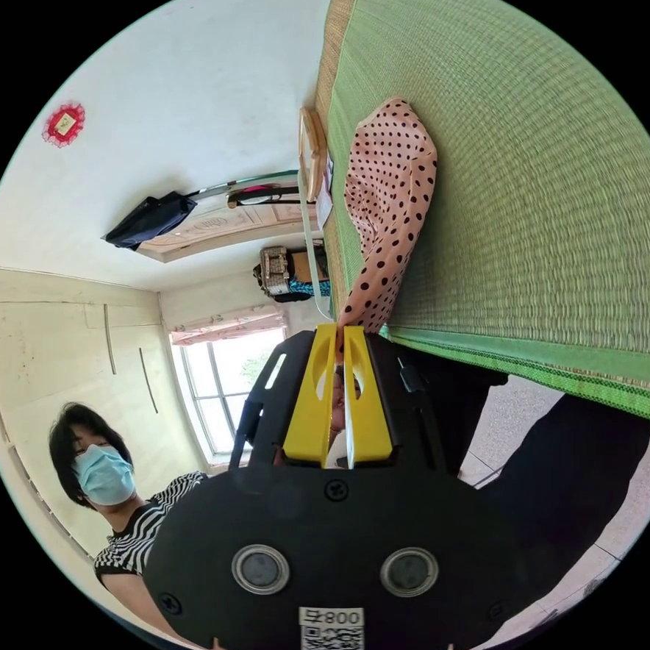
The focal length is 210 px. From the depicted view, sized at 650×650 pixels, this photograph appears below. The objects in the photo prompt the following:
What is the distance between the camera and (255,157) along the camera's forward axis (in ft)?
2.94

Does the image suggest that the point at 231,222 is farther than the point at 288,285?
No

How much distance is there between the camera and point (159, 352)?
8.786 ft

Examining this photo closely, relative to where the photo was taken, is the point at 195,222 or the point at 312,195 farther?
the point at 195,222

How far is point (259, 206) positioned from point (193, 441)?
12.565ft

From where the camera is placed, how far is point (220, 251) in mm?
2051

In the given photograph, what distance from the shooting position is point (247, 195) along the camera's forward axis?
1.13m

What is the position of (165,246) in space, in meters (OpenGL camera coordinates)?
(-1.662, 0.810, -1.693)

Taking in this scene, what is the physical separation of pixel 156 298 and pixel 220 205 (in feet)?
8.18

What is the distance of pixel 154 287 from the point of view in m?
2.50

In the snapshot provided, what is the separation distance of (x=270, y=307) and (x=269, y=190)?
190.3 cm

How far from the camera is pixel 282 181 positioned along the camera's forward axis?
111.3cm

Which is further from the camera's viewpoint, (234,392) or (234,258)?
(234,392)

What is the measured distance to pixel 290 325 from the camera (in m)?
2.97

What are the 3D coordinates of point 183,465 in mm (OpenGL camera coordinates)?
(-2379, -2258, -2476)

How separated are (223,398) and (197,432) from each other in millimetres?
887

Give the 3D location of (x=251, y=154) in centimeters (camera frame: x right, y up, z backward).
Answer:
(-41.6, 92.2, -86.5)

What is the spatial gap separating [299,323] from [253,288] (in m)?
0.84

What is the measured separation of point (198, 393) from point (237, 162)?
3.52m

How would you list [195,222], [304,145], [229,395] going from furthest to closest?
[229,395], [195,222], [304,145]

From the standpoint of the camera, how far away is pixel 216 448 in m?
3.26

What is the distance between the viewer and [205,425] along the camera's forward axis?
10.427 ft

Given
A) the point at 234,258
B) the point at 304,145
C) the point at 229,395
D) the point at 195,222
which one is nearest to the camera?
the point at 304,145
